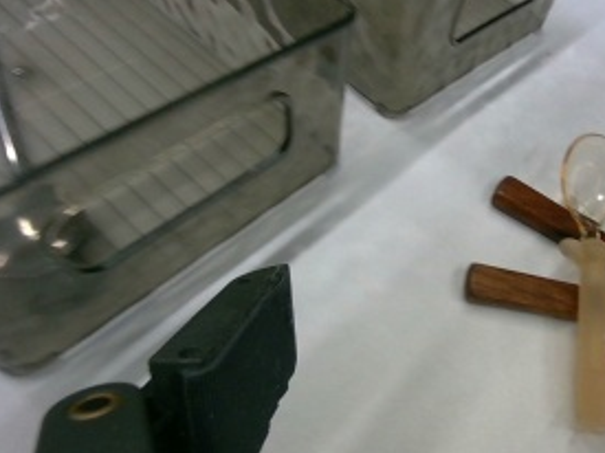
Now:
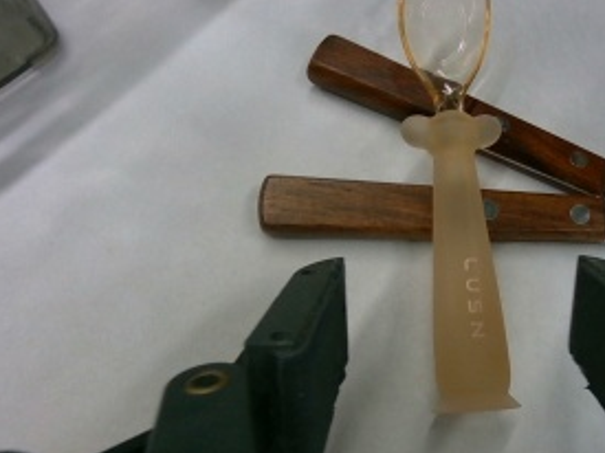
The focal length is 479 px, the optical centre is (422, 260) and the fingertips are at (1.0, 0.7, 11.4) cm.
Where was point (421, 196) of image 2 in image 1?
[568, 290]
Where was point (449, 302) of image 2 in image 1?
[592, 360]
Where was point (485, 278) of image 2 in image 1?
out of view
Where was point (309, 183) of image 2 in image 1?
[500, 272]
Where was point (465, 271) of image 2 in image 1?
[604, 341]
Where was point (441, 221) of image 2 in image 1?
[585, 308]
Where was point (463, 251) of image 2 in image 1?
[602, 329]
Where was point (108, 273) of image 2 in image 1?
[369, 310]
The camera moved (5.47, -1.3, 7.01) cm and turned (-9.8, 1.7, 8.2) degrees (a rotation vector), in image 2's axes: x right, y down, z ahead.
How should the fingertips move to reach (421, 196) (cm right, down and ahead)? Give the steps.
Match in image 1: (568, 290)
Lens distortion: small
Corrected for the turn = (568, 290) rotated by (9.8, -1.7, -8.2) degrees = (551, 188)
Disparity in x = 551 - 421 = 130 px
Pixels from centre = 551 - 422 = 129 px
Depth = (focal length × move right - pixels from centre × move ahead) / disparity = (479 × 5.47 - 129 × 7.01) / 130 = (2620.13 - 904.29) / 130 = 1715.84 / 130 = 13.2 cm
Right of the camera = (x - centre x) × depth / focal length = (421 - 422) × 13.2 / 479 = 0.0 cm
Down from the camera = (y - centre y) × depth / focal length = (196 - 260) × 13.2 / 479 = -1.8 cm
From the fingertips = (right, down, depth) - fingertips = (0.0, -1.8, 13.2) - (1.0, 0.7, 11.4) = (-1.0, -2.5, 1.8) cm
If I closed now, would that point be between the fingertips? no
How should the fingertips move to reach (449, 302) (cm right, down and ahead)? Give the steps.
Match in image 1: (592, 360)
Lens distortion: small
Corrected for the turn = (592, 360) rotated by (9.8, -1.7, -8.2) degrees = (580, 253)
Disparity in x = 580 - 449 = 131 px
Pixels from centre = 580 - 422 = 158 px
Depth = (focal length × move right - pixels from centre × move ahead) / disparity = (479 × 5.47 - 158 × 7.01) / 131 = (2620.13 - 1107.58) / 131 = 1512.55 / 131 = 11.5 cm
Right of the camera = (x - centre x) × depth / focal length = (449 - 422) × 11.5 / 479 = 0.6 cm
Down from the camera = (y - centre y) × depth / focal length = (302 - 260) × 11.5 / 479 = 1.0 cm
From the fingertips = (right, down, depth) - fingertips = (0.6, 1.0, 11.5) - (1.0, 0.7, 11.4) = (-0.4, 0.3, 0.1) cm
If I closed now, would that point be between the fingertips? yes
